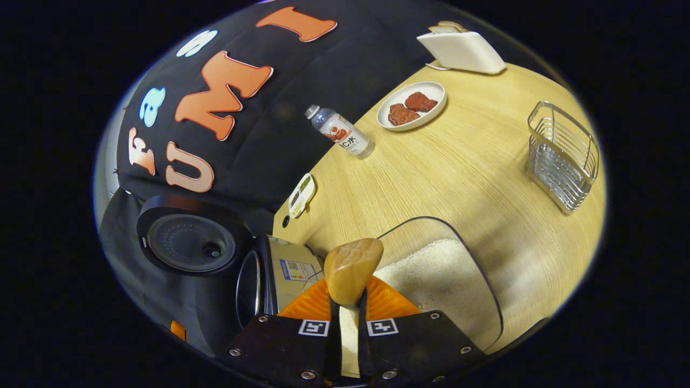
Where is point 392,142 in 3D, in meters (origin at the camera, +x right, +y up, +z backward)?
(0.105, 0.143, -0.372)

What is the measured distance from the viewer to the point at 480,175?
191 millimetres

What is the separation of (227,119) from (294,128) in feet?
0.875

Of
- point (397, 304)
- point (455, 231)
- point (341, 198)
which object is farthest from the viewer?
point (341, 198)

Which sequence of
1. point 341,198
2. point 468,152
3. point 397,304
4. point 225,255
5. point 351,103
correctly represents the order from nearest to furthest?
point 397,304, point 468,152, point 225,255, point 341,198, point 351,103

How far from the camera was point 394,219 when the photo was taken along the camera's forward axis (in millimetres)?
279

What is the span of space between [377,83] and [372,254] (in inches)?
24.91

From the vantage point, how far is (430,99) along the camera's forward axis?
0.305 meters

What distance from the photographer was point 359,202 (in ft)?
1.204

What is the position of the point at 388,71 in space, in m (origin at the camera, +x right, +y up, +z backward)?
(0.148, 0.504, -0.448)

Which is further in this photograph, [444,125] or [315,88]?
[315,88]

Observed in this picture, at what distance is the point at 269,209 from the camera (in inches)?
32.69

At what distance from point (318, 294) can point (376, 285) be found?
0.144ft

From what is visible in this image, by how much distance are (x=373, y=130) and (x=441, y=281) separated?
44.2 cm

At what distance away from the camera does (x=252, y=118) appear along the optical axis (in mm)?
494

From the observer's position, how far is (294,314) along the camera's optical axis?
75mm

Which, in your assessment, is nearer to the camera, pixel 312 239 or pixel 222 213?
pixel 222 213

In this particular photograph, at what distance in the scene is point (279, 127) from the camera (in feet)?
1.814

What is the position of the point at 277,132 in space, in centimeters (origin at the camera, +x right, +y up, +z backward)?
(-25.2, 27.2, -56.3)

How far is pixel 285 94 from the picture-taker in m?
0.460

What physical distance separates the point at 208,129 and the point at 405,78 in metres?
0.771

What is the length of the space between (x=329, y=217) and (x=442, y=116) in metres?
0.376
